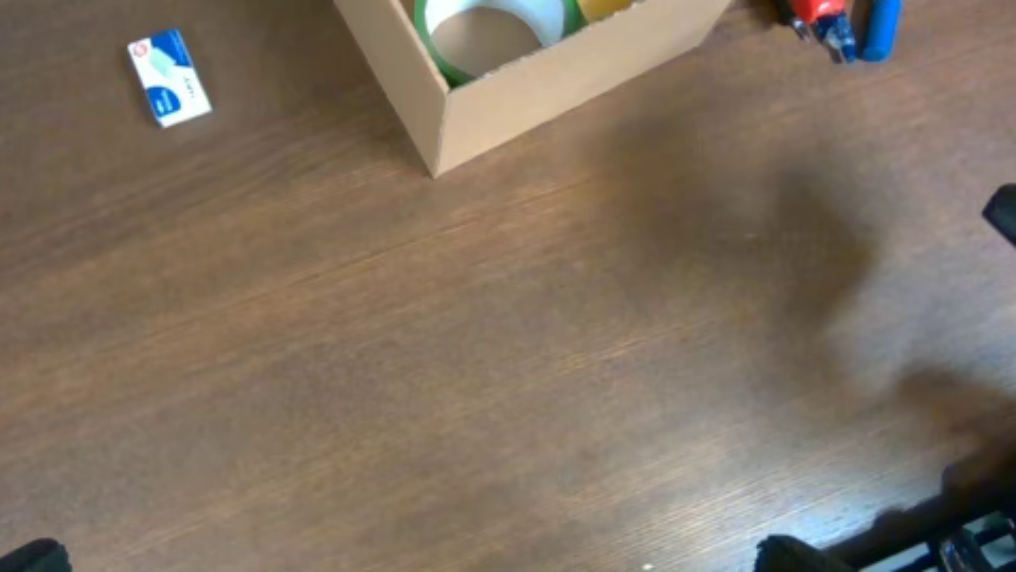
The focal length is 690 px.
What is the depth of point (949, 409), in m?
0.399
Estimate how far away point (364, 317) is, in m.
0.399
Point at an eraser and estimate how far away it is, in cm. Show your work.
Position in the image: (158, 54)
Edge pixels: (151, 36), (186, 119)
Size in pixels = √((186 − 151)² + (119 − 36)²) = 90 px
Actual size ≈ 5.4 cm
Depth = focal length × actual size ÷ size in pixels = 690 × 5.4 ÷ 90 = 41.4 cm
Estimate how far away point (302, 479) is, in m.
0.383
